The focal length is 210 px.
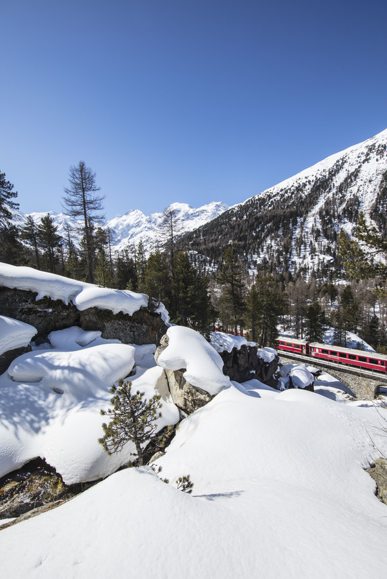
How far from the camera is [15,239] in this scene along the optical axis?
21.8 metres

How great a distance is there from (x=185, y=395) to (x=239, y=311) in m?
20.1

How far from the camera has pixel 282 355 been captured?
34594mm

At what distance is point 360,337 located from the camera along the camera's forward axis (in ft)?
159

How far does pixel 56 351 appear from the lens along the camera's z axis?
9445mm

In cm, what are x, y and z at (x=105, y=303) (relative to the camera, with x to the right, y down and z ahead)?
(-520, 80, 1262)

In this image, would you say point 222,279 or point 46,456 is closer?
point 46,456

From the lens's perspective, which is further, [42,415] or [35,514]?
[42,415]

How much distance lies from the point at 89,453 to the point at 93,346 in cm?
502

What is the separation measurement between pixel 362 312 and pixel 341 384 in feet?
133

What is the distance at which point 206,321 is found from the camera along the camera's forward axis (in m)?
20.1

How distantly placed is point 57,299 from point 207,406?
384 inches

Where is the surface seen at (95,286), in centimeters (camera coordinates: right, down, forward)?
(-644, -21, 1409)

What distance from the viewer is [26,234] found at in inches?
1095

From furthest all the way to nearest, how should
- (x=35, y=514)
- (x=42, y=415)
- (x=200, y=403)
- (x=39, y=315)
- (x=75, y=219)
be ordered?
(x=75, y=219), (x=39, y=315), (x=200, y=403), (x=42, y=415), (x=35, y=514)

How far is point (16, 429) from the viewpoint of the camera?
6602 millimetres

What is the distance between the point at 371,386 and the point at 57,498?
31766 mm

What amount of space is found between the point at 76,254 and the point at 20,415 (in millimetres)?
30121

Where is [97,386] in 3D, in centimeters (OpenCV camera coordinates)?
(-377, 379, 837)

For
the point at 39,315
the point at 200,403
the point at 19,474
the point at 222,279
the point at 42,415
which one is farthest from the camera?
the point at 222,279

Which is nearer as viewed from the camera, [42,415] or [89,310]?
[42,415]

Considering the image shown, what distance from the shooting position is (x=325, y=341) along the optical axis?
50.5 metres

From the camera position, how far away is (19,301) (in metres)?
11.1
